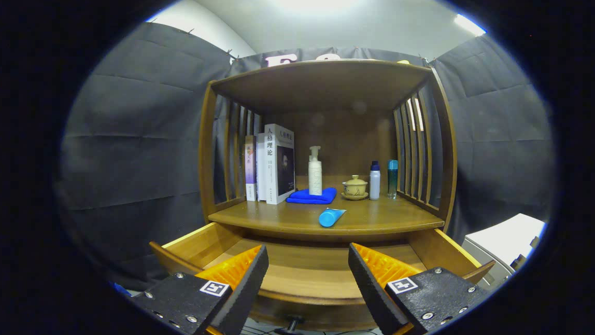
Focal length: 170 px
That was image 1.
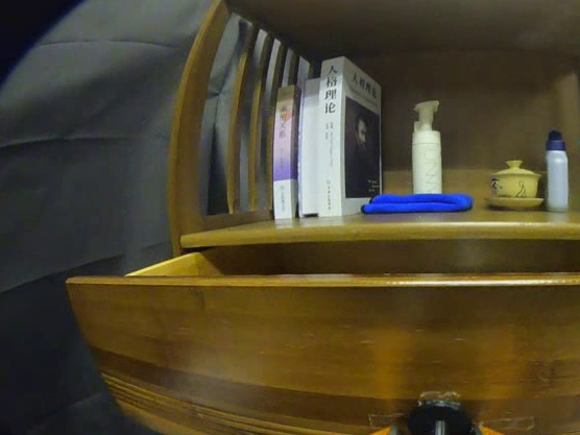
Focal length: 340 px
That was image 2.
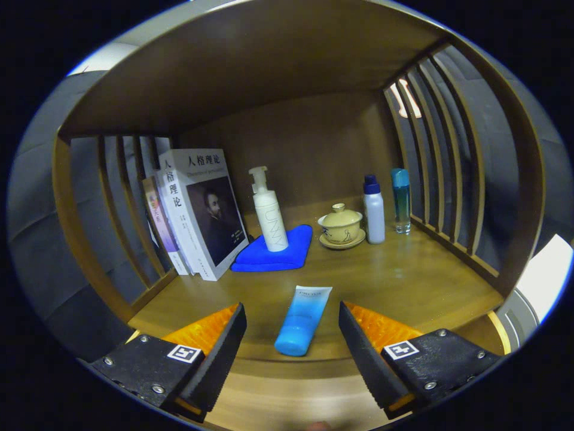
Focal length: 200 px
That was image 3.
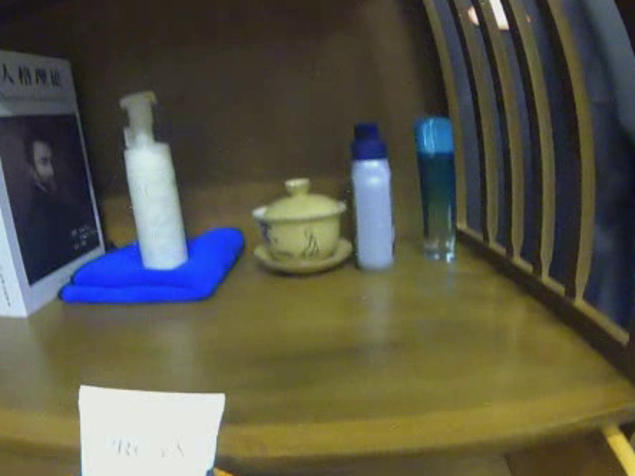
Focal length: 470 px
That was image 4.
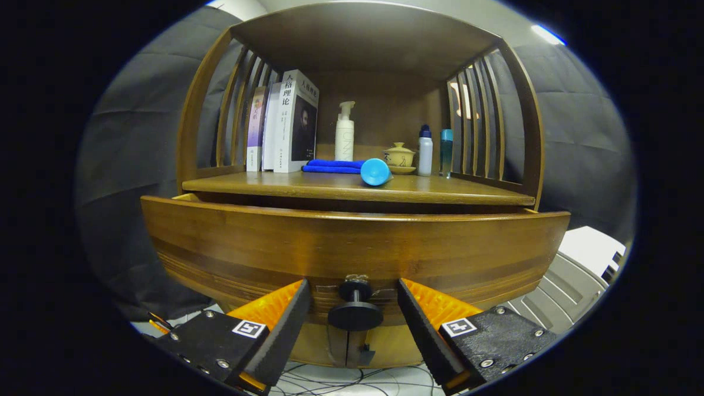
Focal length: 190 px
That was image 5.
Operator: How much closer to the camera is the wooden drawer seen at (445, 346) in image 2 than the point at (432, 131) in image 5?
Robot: 40.2 cm
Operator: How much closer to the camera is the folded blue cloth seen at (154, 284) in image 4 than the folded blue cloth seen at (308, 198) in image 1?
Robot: 13.3 cm
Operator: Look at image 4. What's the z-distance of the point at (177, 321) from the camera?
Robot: 31.1 cm
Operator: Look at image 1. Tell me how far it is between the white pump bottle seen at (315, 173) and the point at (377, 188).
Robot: 20.3 cm
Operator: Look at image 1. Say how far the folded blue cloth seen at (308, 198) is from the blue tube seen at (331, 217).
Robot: 19.9 cm
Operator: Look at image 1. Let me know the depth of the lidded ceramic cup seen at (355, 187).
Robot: 48.6 cm
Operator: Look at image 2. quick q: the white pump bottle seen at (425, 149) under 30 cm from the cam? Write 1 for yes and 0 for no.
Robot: 0
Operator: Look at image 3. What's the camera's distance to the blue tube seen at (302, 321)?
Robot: 16.2 cm
